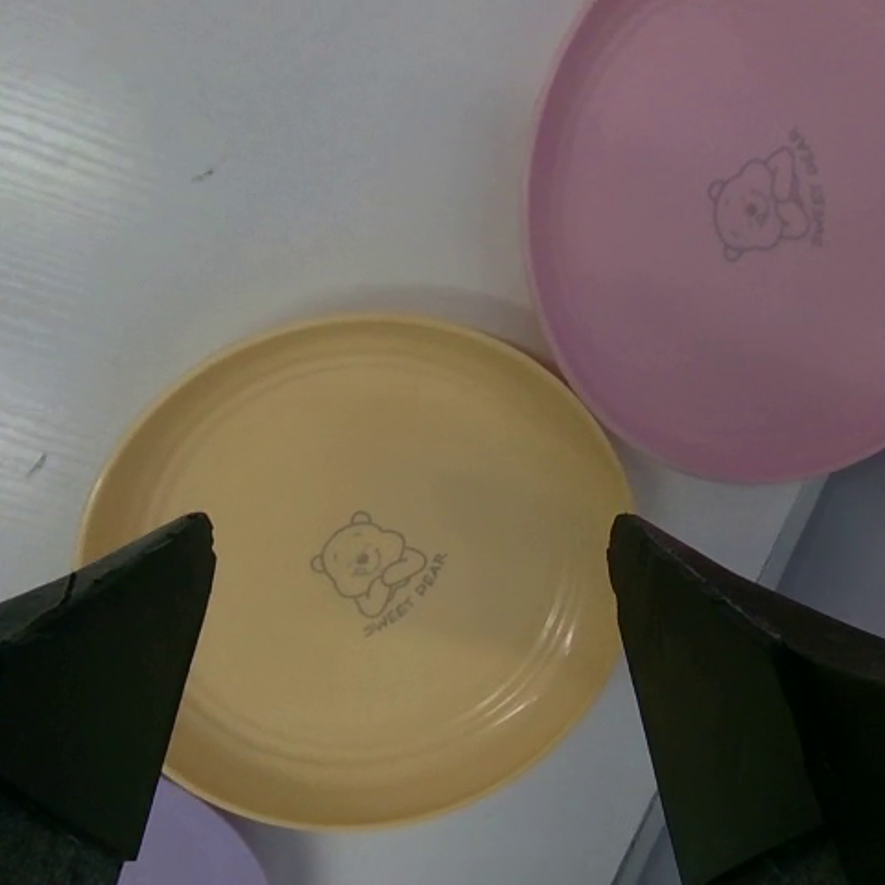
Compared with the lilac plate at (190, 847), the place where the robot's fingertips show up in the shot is higher.
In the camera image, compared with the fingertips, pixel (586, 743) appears lower.
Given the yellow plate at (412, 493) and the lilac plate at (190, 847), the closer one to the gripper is the yellow plate.
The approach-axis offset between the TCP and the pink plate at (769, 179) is 16 centimeters.
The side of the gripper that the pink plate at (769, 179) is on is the right.
